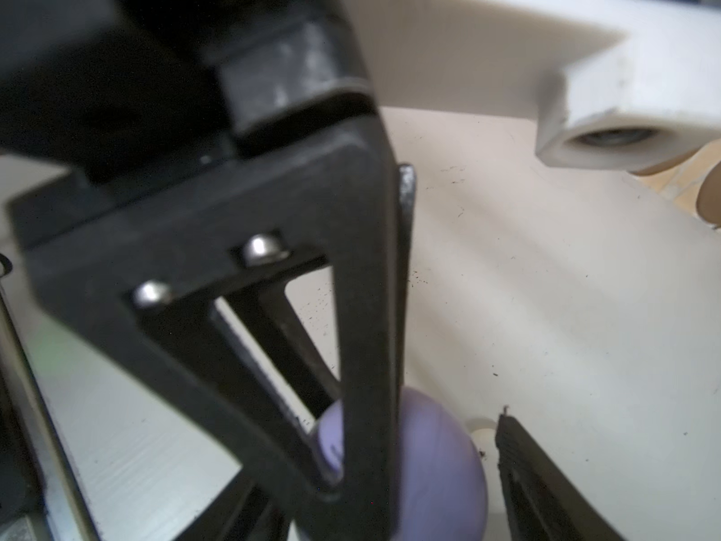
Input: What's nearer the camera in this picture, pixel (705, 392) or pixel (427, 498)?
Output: pixel (427, 498)
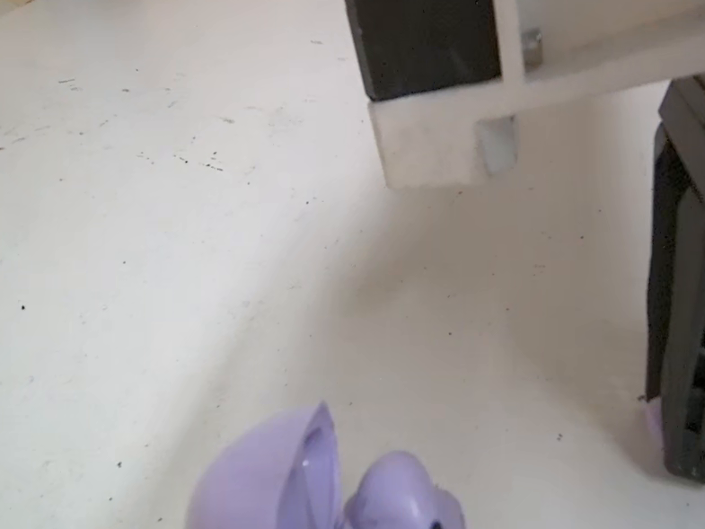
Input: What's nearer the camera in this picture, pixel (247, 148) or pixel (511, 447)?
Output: pixel (511, 447)
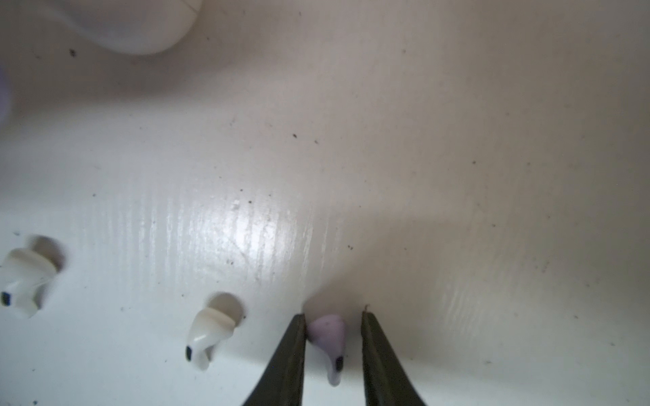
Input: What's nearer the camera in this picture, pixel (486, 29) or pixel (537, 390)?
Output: pixel (486, 29)
